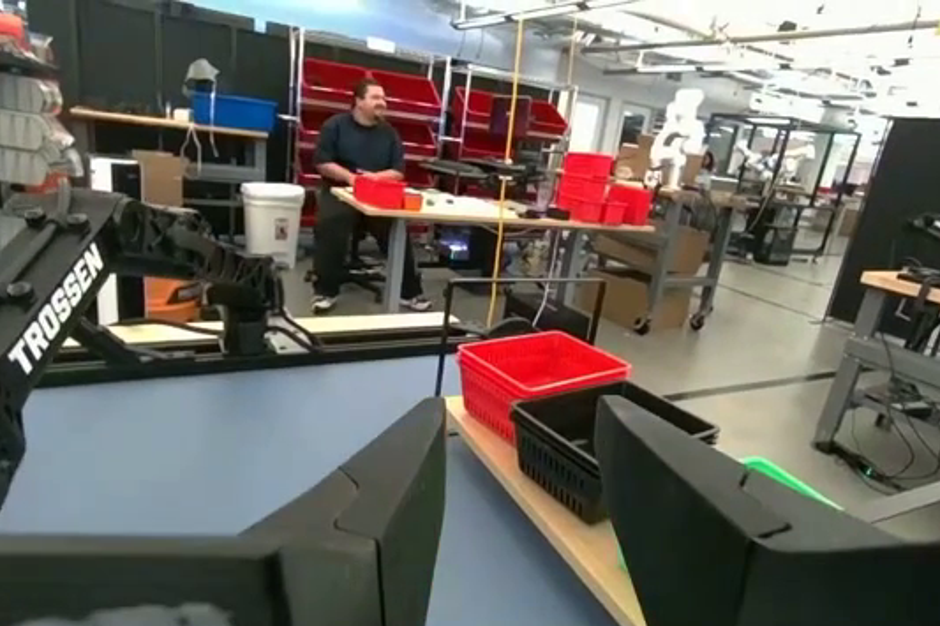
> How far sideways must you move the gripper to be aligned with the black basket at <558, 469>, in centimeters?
With respect to the gripper tips, the lateral displacement of the black basket at <558, 469> is 6.1 cm to the right.
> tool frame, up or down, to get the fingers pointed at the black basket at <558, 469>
In the tool frame, the vertical direction toward the black basket at <558, 469> is down.
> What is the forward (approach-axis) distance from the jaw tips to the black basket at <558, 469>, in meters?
The forward distance from the fingertips along the approach axis to the black basket at <558, 469> is 0.276 m.
